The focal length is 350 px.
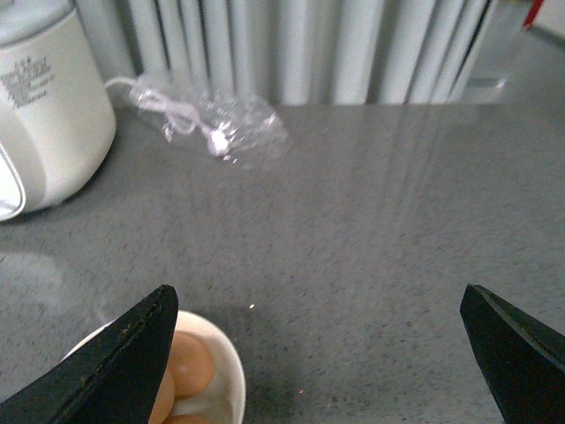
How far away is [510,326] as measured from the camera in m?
0.079

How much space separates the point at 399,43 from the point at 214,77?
28.9cm

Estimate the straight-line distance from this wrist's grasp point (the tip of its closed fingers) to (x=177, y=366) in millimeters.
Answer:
158

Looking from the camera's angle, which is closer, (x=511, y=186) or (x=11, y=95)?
(x=11, y=95)

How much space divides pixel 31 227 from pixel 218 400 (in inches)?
10.95

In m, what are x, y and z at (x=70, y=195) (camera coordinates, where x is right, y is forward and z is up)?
(-0.233, 0.381, 0.023)

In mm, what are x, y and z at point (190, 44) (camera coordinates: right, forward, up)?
(-133, 501, 246)

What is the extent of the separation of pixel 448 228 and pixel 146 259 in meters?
0.313

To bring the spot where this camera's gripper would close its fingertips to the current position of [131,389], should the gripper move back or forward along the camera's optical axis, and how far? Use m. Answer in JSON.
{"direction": "back", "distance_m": 0.021}

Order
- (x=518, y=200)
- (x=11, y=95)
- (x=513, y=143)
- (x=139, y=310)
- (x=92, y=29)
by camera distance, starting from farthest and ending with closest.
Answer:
(x=513, y=143) → (x=92, y=29) → (x=518, y=200) → (x=11, y=95) → (x=139, y=310)

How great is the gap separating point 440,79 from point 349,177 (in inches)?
11.18

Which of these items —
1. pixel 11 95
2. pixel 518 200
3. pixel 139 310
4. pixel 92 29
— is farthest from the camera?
pixel 92 29

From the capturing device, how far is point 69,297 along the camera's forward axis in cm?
30.1

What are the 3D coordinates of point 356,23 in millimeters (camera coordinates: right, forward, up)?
(107, 510, 282)

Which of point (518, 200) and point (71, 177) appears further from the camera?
point (518, 200)

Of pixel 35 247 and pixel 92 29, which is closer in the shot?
pixel 35 247

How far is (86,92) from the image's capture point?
14.35 inches

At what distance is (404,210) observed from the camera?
39.7 centimetres

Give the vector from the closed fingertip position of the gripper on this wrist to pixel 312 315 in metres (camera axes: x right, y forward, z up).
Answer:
(0.017, 0.195, -0.061)

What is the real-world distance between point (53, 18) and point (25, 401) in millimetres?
371

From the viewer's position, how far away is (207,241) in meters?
0.354

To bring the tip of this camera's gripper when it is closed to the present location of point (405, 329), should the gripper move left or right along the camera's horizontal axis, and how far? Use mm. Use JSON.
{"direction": "right", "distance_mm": 93}

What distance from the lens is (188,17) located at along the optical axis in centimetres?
47.4

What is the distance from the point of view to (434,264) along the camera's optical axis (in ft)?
1.115

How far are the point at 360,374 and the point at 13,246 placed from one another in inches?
13.54

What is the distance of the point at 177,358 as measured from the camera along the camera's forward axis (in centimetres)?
22.2

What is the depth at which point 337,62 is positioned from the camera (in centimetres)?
55.9
